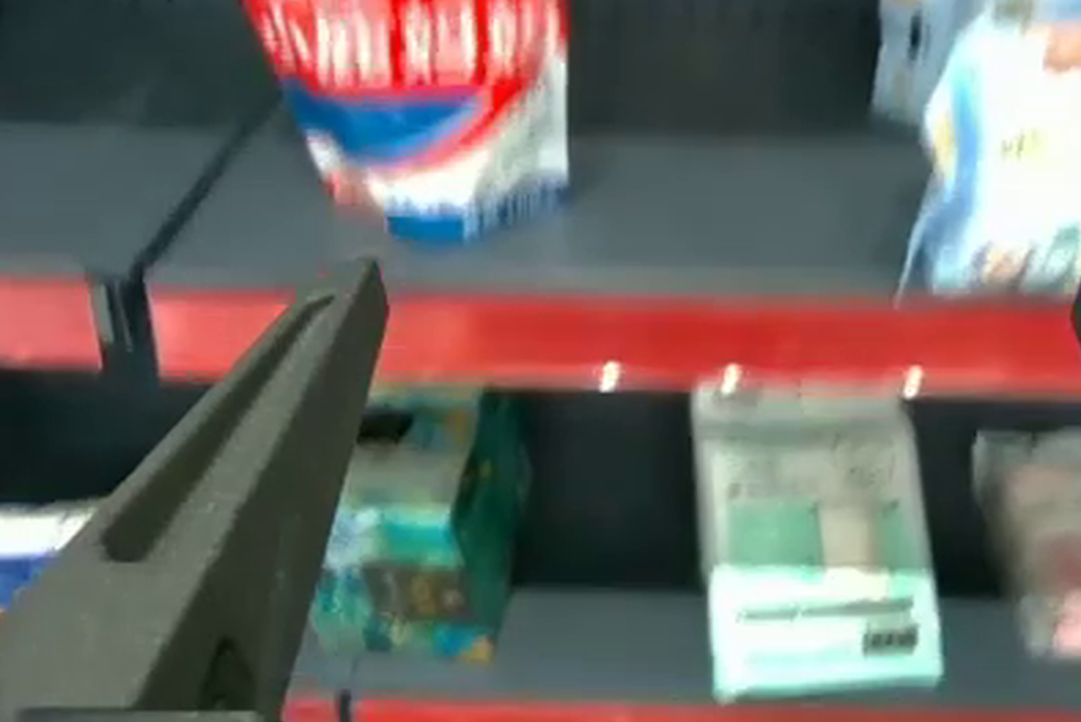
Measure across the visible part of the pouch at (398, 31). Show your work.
True span ≈ 13.2 cm
Endpoints: (256, 31), (566, 31)
Span in pixels = 566 - 256 = 310 px
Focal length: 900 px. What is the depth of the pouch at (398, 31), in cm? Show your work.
Distance from the camera = focal length · true span / span in pixels = 900 · 13.2 / 310 = 38.3 cm
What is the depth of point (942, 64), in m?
0.486
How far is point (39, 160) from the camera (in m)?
0.464
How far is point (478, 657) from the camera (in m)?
0.672
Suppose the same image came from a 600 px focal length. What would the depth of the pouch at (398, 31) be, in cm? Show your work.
Distance from the camera = focal length · true span / span in pixels = 600 · 13.2 / 310 = 25.5 cm
